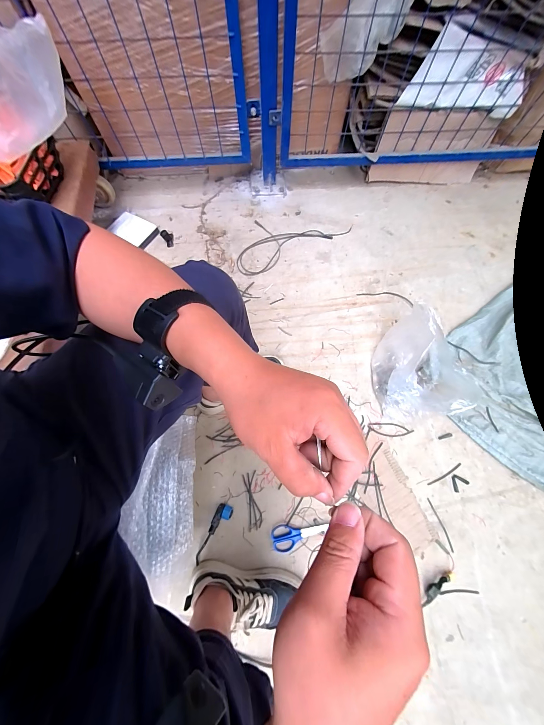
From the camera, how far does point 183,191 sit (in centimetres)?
103.8

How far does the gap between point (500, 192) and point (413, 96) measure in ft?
1.864

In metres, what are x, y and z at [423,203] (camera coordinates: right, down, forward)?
(0.606, -0.634, 1.003)

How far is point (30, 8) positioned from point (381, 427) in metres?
1.437

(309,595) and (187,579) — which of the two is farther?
(187,579)

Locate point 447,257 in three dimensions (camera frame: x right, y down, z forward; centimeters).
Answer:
(63.9, -38.0, 91.2)

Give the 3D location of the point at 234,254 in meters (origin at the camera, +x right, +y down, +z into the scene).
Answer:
(-0.136, -0.393, 0.919)

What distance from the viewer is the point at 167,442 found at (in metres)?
0.517

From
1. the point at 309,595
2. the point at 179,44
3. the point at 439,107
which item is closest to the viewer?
the point at 309,595

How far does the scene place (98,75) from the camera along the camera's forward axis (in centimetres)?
76.1

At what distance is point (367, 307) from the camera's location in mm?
853

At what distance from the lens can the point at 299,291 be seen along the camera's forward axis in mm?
871

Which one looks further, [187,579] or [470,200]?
[470,200]

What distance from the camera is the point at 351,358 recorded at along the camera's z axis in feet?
2.599

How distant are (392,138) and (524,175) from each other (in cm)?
62.6

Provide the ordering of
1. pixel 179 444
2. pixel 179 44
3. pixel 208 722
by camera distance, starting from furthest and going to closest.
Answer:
1. pixel 179 44
2. pixel 179 444
3. pixel 208 722

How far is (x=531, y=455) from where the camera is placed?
0.699 metres

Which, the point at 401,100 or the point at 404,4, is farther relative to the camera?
the point at 401,100

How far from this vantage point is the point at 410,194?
1.024 metres

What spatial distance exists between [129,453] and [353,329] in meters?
0.703

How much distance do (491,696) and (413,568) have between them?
86.6cm

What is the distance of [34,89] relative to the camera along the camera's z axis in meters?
0.576

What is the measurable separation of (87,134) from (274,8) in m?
0.694
